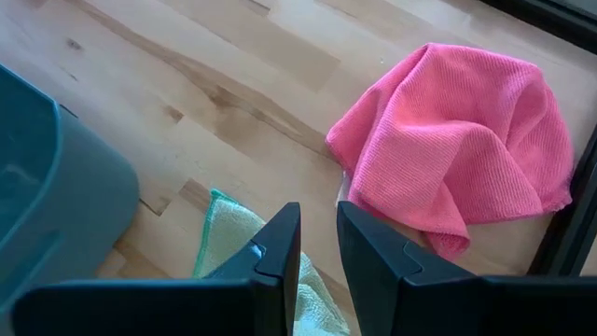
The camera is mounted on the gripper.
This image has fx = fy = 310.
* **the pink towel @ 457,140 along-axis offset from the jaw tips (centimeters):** 12
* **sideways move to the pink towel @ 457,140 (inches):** right by 4
